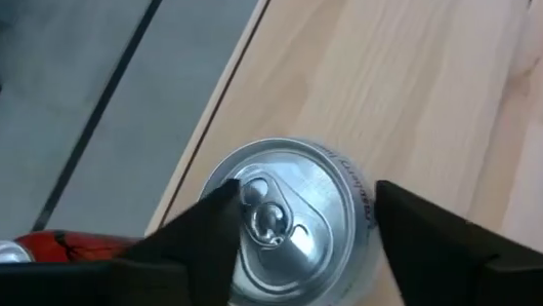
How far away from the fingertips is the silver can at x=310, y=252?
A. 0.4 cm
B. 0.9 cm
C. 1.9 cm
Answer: C
